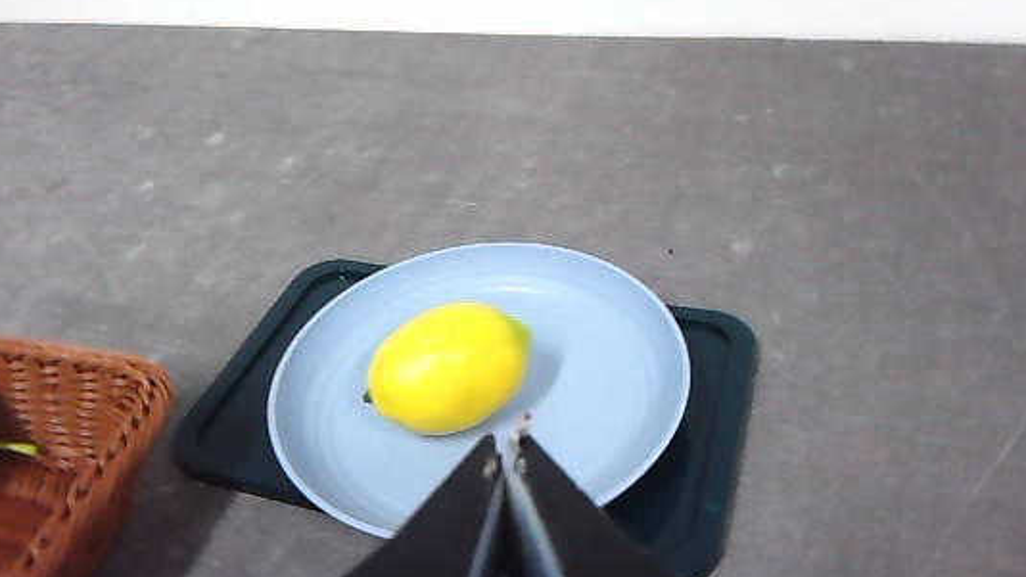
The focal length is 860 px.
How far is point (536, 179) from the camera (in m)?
0.598
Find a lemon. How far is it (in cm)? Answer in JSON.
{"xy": [447, 367], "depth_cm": 38.0}
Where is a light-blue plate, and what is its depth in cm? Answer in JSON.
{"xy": [616, 359], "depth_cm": 43.3}
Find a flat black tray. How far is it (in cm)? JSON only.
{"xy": [710, 464], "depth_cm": 38.8}
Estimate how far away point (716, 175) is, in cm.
57.6
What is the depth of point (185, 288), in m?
0.543
